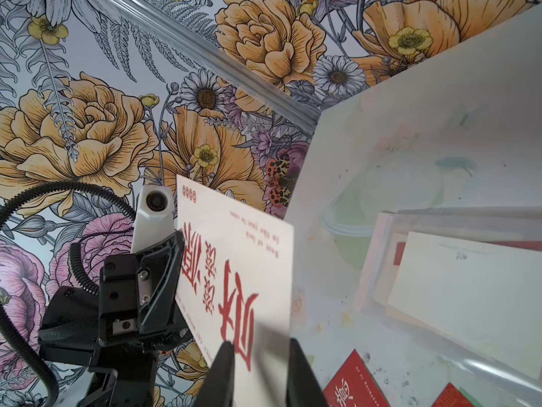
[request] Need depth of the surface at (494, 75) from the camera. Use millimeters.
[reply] around 330 millimeters
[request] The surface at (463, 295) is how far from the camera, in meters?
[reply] around 0.257 meters
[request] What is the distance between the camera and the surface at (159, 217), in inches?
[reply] around 10.2 inches
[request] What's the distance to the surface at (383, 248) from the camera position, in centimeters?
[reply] around 37.3 centimeters
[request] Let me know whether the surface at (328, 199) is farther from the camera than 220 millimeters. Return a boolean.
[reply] true
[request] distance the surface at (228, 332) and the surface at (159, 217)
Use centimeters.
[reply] around 18.6 centimeters
